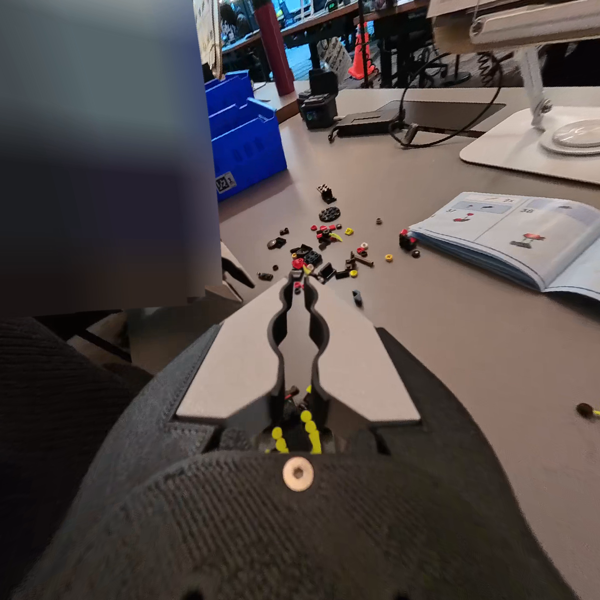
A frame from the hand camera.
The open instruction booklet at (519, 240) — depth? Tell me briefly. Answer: I'd say 22.6 centimeters.
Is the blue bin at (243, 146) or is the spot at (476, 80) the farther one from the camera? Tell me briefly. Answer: The spot at (476, 80).
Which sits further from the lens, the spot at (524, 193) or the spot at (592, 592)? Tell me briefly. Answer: The spot at (524, 193) is deeper.
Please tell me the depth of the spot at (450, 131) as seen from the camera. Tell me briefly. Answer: Approximately 42.6 centimeters.
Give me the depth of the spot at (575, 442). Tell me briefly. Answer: Maybe 14.9 centimeters.
